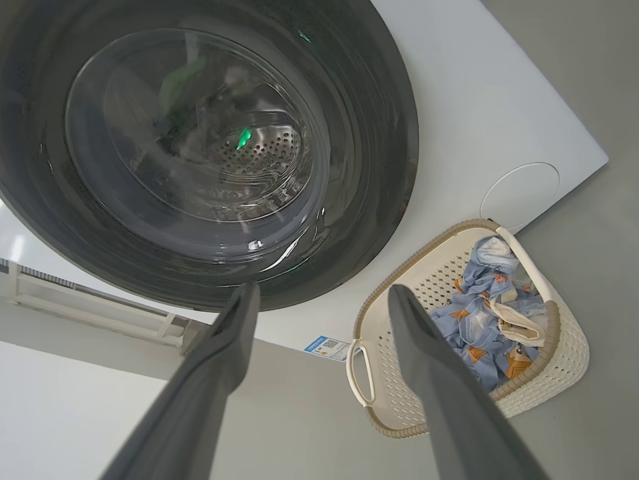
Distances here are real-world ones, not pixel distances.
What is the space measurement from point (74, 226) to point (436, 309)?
515 mm

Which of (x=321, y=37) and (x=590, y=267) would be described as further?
(x=590, y=267)

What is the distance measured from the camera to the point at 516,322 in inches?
13.60

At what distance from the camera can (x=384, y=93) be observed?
29.7cm

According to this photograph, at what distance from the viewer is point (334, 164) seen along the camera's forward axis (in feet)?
1.229

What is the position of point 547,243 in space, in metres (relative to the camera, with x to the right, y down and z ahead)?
(0.329, 0.006, 0.476)

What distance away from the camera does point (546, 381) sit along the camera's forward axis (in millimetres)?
336

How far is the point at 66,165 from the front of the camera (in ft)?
1.182

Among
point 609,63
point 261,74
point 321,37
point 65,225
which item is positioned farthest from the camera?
point 609,63

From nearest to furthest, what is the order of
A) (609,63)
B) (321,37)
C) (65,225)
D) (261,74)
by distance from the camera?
(321,37)
(261,74)
(65,225)
(609,63)

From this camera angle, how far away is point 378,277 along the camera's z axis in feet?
1.757

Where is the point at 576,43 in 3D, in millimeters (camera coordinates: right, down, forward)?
(452, -346, 565)

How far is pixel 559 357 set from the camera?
32.2 centimetres

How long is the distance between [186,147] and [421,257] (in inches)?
14.30

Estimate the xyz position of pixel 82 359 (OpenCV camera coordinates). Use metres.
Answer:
(-0.921, 0.463, 1.239)

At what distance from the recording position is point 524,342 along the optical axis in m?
0.350

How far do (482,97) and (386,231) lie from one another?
18.1 centimetres

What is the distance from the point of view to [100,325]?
1.496 m

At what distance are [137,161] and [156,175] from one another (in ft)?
0.095

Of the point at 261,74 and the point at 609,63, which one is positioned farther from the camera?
the point at 609,63

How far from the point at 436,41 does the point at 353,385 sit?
0.437 meters

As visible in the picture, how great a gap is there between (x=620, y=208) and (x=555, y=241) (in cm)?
8.4

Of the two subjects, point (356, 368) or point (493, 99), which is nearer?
point (493, 99)
